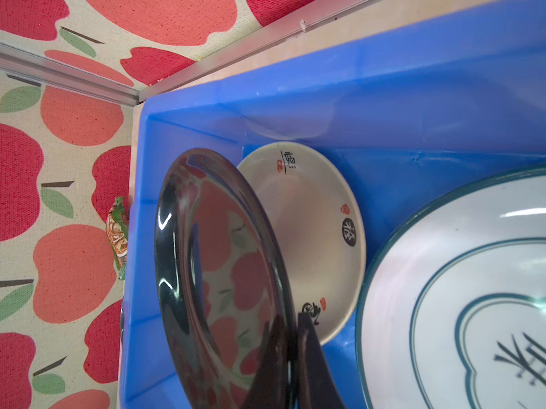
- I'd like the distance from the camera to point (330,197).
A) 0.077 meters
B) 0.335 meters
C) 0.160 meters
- C)
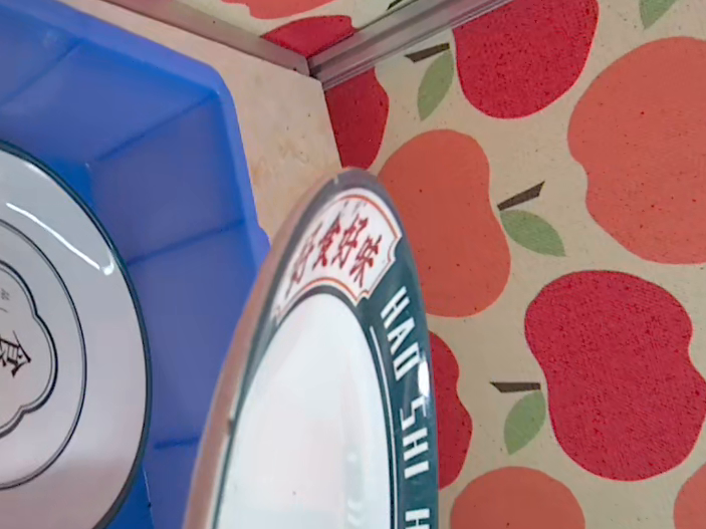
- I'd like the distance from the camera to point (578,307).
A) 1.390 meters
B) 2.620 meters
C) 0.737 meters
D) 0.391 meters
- C)
